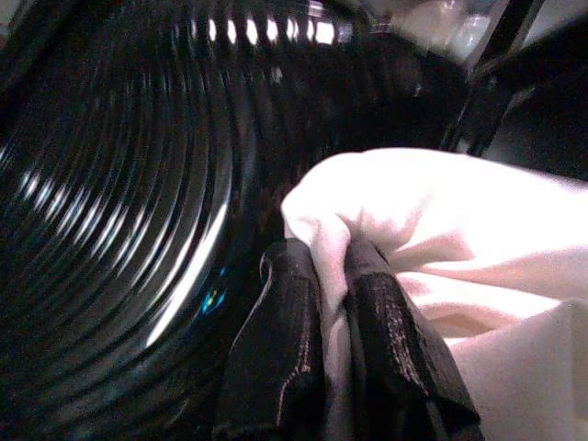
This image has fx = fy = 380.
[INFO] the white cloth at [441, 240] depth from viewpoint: 0.09 m
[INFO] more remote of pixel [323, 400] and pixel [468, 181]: Pixel [468, 181]
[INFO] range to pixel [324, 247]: 0.08 m
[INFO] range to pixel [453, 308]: 0.09 m
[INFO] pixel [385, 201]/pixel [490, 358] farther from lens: Pixel [385, 201]
